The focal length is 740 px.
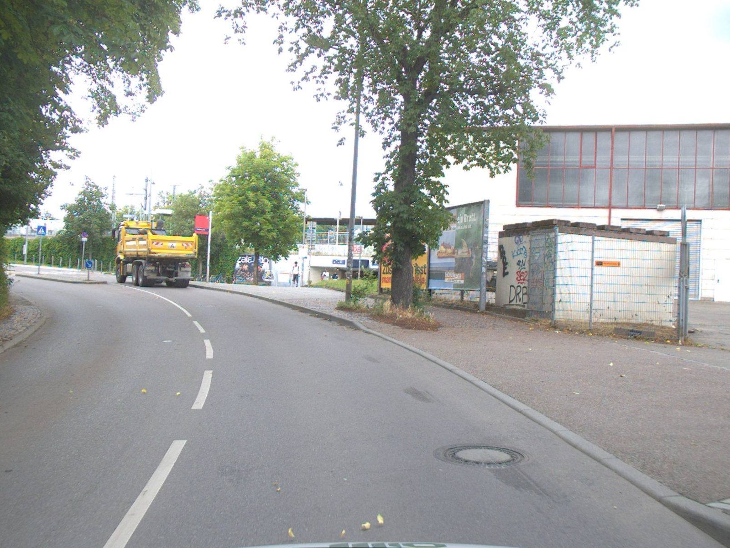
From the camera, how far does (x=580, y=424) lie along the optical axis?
7.29 m

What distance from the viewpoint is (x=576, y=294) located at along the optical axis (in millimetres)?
20686

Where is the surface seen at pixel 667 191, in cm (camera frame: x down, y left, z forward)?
(-418, -1607, 3949)

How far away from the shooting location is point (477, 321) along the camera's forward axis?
64.4 feet

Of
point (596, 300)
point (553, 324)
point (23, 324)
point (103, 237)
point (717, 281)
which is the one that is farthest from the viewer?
point (103, 237)

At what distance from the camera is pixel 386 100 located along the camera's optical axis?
18008 millimetres

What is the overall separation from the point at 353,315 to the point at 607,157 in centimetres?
2586

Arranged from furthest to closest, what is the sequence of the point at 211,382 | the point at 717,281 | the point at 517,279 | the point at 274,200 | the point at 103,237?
the point at 103,237 > the point at 274,200 > the point at 717,281 > the point at 517,279 > the point at 211,382

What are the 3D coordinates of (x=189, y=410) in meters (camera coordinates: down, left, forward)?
(1.43, 1.92, 8.04)

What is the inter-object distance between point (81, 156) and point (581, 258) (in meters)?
14.6

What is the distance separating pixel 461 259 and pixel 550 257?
381cm

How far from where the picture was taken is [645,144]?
131 feet

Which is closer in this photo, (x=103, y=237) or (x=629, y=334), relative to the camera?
(x=629, y=334)

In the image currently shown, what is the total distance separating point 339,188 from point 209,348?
59478 millimetres

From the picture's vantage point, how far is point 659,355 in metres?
13.6

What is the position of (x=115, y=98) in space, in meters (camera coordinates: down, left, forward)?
(-6.08, 9.09, 26.66)

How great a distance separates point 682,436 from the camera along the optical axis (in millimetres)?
6735

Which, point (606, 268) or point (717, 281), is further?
point (717, 281)

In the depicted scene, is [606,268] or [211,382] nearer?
[211,382]

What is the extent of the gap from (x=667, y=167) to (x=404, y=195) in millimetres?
25552

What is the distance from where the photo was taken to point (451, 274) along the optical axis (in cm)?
2448

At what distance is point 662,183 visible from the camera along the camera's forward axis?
1555 inches

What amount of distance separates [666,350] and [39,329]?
1404 centimetres
